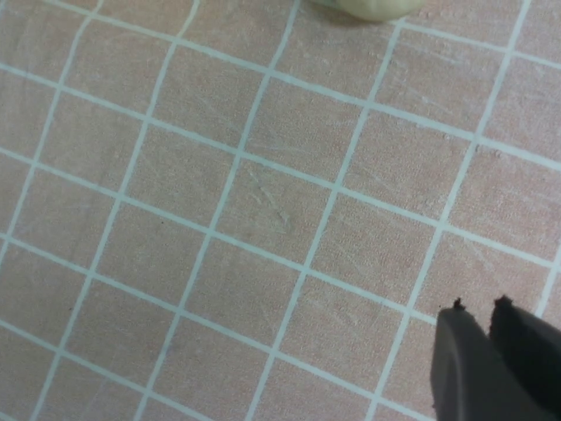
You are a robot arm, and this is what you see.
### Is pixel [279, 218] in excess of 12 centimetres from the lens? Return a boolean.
true

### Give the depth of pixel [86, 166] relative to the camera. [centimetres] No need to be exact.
Looks like 26 centimetres.

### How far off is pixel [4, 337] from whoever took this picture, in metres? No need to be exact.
0.26 metres from the camera.

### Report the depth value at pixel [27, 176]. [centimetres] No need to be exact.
Looks like 27 centimetres.

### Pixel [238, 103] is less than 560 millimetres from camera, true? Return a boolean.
true

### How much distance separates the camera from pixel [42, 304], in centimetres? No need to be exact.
Its depth is about 26 centimetres.

